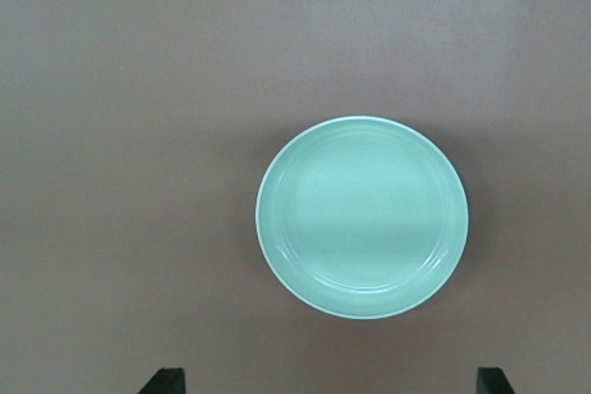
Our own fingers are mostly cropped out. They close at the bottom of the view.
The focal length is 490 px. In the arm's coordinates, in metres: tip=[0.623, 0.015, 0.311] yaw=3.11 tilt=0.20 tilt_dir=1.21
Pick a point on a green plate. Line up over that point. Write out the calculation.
Green plate: at (361, 211)
Spot straight below the gripper: (374, 166)
Error right in the image ≈ -0.013 m
Error up in the image ≈ -0.044 m
Image right, in the arm's axes = (cos(yaw), sin(yaw)) = (cos(3.11), sin(3.11)) = (-1.000, 0.032)
Image up, in the arm's axes = (-sin(yaw), cos(yaw)) = (-0.032, -1.000)
Move = error right × image right + error up × image up = -0.013 × (-1.000, 0.032) + (-0.044) × (-0.032, -1.000) = (0.014, 0.044) m
Target = tip + move = (0.623, 0.015) + (0.014, 0.044) = (0.637, 0.059) m
Length of the move = √(0.014² + 0.044²) = 0.046 m
Lined up before the move (within 0.02 m)? 0.046 ≥ 0.02, so no
